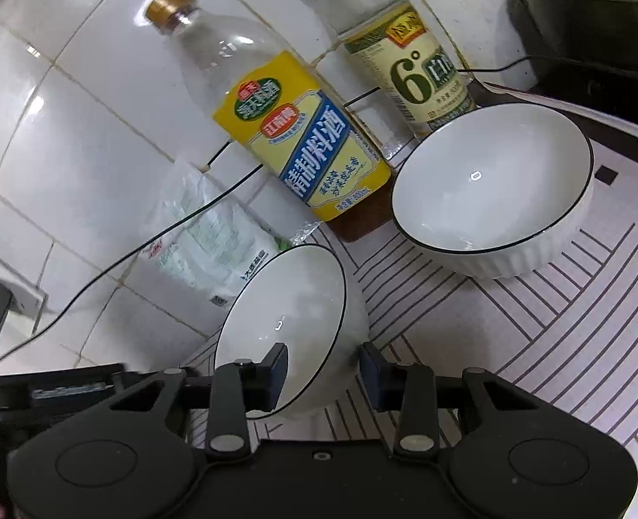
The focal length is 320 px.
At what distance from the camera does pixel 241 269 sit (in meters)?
0.277

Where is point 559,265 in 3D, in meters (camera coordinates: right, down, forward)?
(0.134, 0.001, 0.143)

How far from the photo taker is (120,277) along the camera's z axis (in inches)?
12.13

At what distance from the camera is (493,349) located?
0.147 meters

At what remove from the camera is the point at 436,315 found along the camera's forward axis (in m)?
0.184

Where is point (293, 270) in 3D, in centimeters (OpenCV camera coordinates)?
(-1.6, 0.7, 20.2)

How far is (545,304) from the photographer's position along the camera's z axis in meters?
0.138

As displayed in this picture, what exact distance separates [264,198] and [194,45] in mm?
164

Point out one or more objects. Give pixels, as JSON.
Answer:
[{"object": "dark pot", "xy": [598, 27]}]

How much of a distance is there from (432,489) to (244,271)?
253 millimetres

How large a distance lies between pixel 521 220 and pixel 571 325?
7.9cm

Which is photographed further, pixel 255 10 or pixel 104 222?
pixel 104 222

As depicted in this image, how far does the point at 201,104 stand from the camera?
252mm

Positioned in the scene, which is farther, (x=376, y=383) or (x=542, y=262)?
(x=542, y=262)

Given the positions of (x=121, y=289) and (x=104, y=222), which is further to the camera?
(x=121, y=289)

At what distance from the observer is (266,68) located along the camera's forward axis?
18.3 centimetres

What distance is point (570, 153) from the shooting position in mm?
126

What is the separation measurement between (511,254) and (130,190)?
0.312 meters
